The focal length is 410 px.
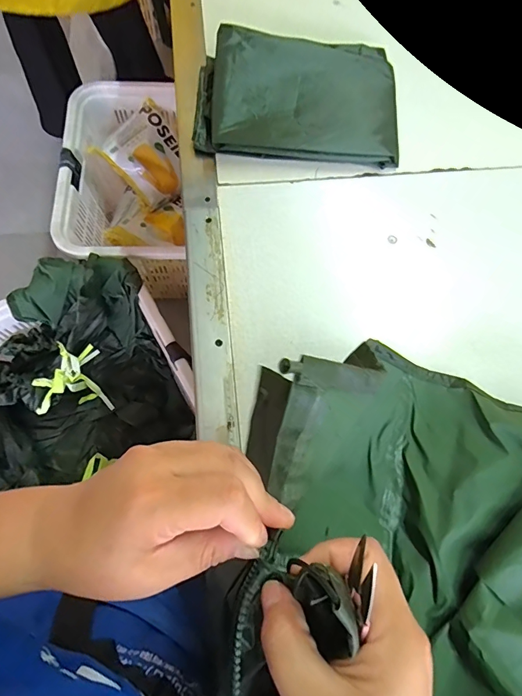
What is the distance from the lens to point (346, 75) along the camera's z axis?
633 mm

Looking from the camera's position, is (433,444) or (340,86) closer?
(433,444)

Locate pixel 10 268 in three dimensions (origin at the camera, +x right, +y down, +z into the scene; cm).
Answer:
(-103.1, -32.9, 166.9)

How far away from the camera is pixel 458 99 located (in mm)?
664

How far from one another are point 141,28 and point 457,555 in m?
1.906

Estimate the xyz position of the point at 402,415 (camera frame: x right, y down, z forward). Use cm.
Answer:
(16.7, 7.9, 47.7)

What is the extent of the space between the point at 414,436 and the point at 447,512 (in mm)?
88

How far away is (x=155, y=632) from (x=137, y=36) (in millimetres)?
1890

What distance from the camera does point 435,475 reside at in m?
0.450

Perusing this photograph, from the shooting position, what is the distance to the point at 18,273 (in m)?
1.694

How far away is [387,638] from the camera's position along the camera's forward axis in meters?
0.170

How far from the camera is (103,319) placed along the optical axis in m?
1.113

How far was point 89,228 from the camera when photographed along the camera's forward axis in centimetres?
126.5

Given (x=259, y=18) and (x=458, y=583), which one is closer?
(x=458, y=583)

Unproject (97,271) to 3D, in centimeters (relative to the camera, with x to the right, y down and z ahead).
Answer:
(-41.6, -19.5, 103.5)

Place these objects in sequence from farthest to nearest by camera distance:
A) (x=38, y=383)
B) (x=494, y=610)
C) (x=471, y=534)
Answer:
(x=38, y=383) → (x=471, y=534) → (x=494, y=610)

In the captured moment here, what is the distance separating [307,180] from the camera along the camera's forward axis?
60.3 centimetres

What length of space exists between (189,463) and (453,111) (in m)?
0.725

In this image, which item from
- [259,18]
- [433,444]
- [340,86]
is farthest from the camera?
[259,18]

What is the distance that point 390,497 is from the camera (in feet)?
1.491

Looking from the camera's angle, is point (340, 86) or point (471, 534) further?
point (340, 86)

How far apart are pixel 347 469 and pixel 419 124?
0.548m

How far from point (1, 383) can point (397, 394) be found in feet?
3.277
